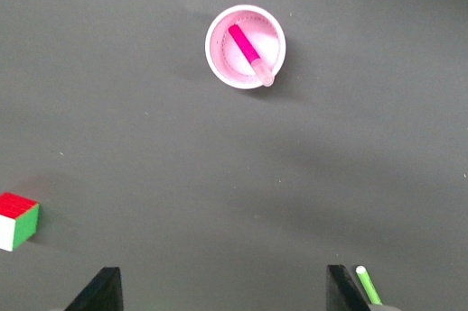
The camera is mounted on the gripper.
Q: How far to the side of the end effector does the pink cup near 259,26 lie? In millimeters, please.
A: It's 26 mm right.
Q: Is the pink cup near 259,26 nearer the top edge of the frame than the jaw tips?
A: Yes.
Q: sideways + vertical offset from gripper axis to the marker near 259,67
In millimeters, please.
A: You'd move 24 mm right and 146 mm up.
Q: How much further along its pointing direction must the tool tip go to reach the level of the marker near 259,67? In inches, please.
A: 10.3 in in the pointing direction.
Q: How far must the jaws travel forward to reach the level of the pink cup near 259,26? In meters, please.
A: About 0.319 m along the axis.
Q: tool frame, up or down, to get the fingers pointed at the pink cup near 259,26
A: Shift up.
